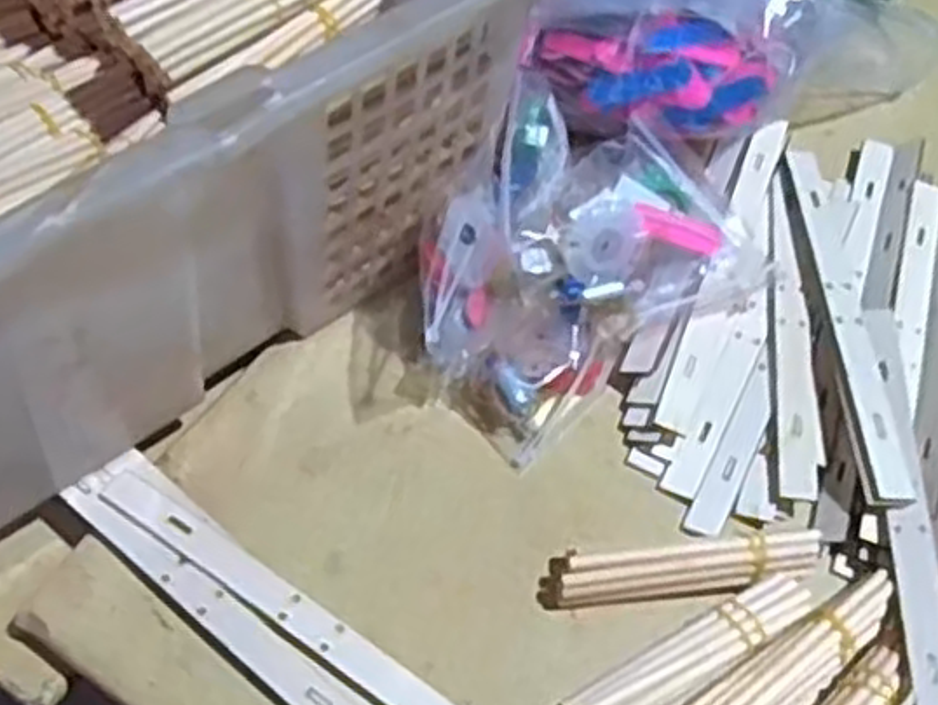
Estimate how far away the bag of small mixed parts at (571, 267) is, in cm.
47.3
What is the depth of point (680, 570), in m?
0.410
